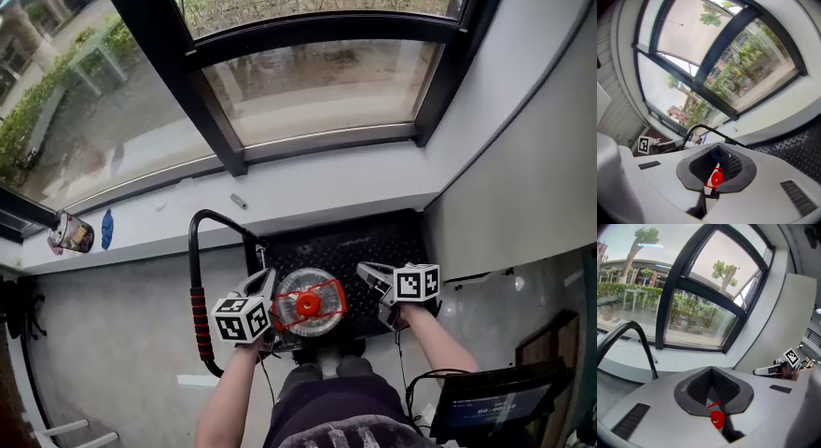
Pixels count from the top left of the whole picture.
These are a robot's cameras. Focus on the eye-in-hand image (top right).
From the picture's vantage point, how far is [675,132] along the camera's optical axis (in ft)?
8.70

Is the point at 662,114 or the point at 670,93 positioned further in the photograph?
the point at 662,114

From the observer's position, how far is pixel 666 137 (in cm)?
321.1

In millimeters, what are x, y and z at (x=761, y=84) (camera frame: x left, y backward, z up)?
(-534, -522, 284)

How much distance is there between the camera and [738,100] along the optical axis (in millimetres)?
754

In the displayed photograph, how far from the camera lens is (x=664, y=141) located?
3.07 meters

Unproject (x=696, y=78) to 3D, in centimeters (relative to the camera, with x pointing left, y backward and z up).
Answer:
(13.0, -63.9, 34.8)

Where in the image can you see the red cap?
(715,178)

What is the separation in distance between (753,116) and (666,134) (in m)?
3.04

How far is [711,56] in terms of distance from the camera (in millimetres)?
461

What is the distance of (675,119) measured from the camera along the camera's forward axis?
1.99 m

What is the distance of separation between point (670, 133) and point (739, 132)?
2.81 meters

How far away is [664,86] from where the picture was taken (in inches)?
44.78

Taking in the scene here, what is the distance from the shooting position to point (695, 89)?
70.4 centimetres

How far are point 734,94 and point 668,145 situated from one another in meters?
0.75

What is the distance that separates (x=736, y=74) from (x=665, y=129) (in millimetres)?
3077

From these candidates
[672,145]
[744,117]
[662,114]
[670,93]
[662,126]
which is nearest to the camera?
[672,145]

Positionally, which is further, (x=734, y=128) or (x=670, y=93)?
(x=670, y=93)
